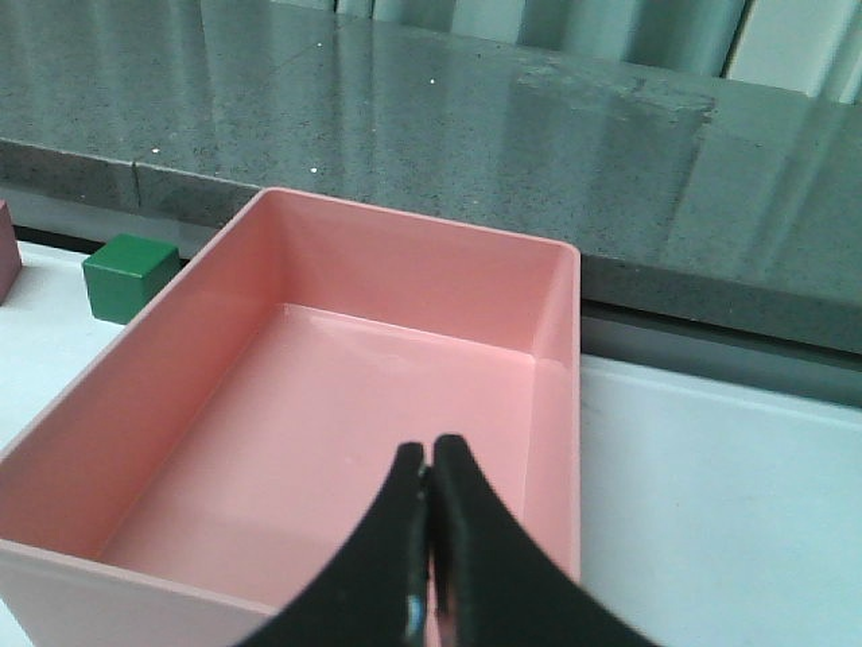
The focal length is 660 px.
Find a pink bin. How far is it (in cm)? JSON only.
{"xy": [175, 498], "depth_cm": 38.2}
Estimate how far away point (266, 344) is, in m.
0.503
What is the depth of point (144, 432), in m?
0.374
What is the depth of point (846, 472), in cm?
47.9
